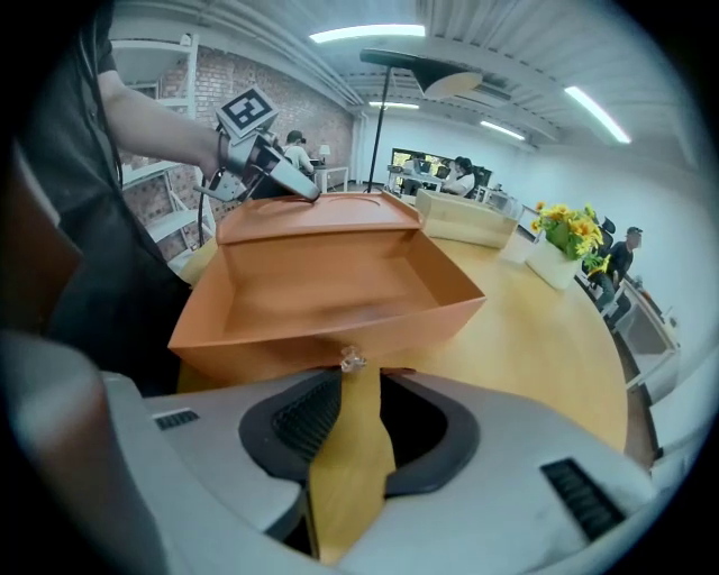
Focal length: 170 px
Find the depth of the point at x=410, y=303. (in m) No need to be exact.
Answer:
0.20
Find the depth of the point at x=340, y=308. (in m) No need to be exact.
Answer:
0.19
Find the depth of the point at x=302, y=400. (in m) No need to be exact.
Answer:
0.06
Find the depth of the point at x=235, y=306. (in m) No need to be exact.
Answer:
0.17
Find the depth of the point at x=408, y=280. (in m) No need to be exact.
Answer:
0.23
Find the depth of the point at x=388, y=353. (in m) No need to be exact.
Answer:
0.15
